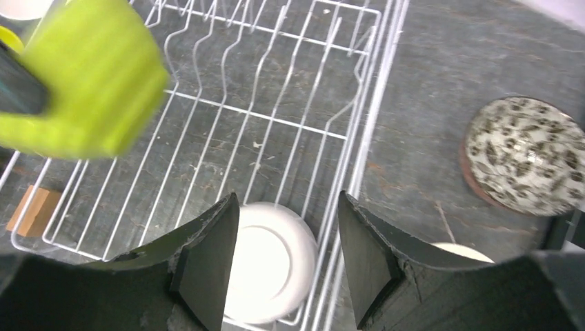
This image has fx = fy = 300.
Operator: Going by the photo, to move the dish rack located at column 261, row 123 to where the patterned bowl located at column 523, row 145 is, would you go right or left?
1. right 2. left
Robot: 1. right
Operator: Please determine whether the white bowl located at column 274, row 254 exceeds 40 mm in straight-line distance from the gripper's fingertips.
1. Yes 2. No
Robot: 1. Yes
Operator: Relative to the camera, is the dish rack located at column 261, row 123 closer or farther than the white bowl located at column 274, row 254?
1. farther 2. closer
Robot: 1. farther
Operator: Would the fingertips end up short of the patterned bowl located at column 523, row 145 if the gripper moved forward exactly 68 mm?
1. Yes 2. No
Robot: 1. Yes
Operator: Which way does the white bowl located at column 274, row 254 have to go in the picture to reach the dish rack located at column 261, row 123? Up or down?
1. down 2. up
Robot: 2. up
